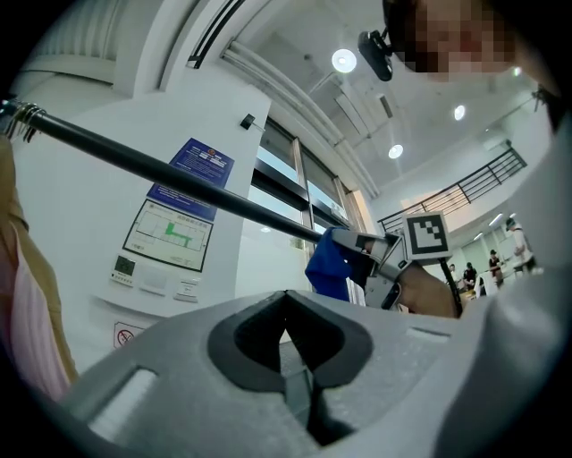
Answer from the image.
Question: Camera distance of pixel <189, 174>?
(A) 21.1 centimetres
(B) 13.1 centimetres
(C) 8.1 centimetres
(D) 5.0 centimetres
Answer: B

Question: Could you estimate how far pixel <188, 138> is from the camera?
(A) 83.8 centimetres
(B) 58.6 centimetres
Answer: B

Question: Please estimate how far pixel <300, 170> lies from pixel <188, 138>.
(A) 176.2 centimetres
(B) 293.9 centimetres
Answer: A

Question: what depth is pixel <210, 138> at
(A) 32.5 centimetres
(B) 69.8 centimetres
(C) 47.6 centimetres
(D) 102.4 centimetres
Answer: B

